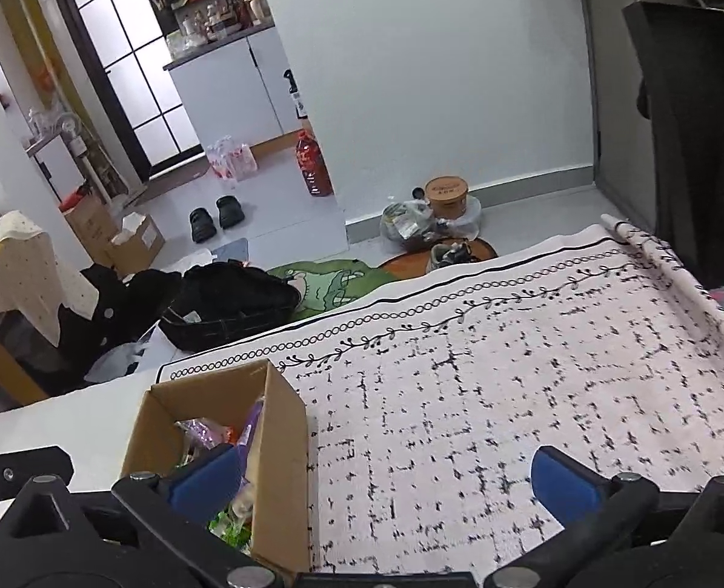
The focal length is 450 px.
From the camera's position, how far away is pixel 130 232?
1862 mm

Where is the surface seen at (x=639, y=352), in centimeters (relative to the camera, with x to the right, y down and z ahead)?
(27.4, 5.3, 38.5)

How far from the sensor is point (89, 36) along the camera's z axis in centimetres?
230.3

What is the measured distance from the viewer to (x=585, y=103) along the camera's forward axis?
128.3 cm

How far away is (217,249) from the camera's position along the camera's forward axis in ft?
5.967

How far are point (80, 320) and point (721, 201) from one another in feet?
5.243

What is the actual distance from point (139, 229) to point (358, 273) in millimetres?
1131

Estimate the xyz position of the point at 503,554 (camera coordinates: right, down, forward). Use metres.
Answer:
(0.109, 0.200, 0.296)

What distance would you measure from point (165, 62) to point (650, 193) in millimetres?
2869

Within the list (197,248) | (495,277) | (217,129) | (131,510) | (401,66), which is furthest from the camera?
(217,129)

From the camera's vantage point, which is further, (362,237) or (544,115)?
(362,237)

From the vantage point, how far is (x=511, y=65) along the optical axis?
1214 mm

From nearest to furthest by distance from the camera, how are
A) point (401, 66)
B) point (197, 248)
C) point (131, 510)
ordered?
point (131, 510) → point (401, 66) → point (197, 248)

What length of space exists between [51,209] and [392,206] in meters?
1.382

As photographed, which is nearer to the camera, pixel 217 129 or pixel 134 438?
pixel 134 438

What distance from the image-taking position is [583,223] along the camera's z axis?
4.300 ft

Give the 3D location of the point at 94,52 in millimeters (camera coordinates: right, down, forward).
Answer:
(-1842, -1704, 2378)

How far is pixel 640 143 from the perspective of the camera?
3.558 feet

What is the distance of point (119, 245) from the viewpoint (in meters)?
1.803

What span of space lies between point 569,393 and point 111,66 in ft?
10.858

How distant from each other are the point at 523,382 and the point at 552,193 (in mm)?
1254

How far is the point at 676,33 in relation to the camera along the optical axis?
319mm

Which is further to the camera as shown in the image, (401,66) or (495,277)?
(401,66)
